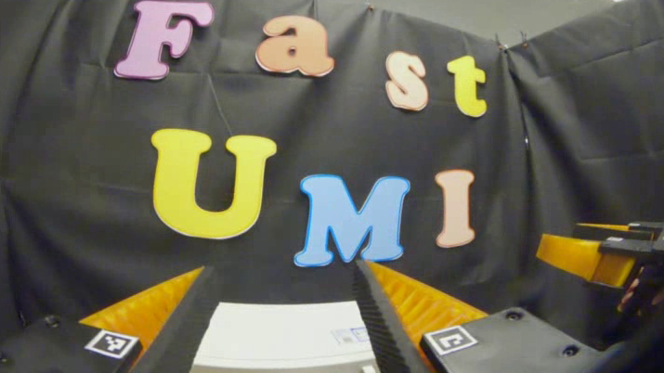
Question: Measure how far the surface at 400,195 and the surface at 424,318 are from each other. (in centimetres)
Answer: 87 cm.

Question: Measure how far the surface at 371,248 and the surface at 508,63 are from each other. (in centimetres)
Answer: 119 cm.

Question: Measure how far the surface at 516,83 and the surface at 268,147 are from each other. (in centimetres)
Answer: 120 cm.

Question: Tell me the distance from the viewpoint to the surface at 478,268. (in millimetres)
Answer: 1000 mm.

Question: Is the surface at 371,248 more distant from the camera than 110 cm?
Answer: Nope.

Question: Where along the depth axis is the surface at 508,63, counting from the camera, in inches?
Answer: 46 in.

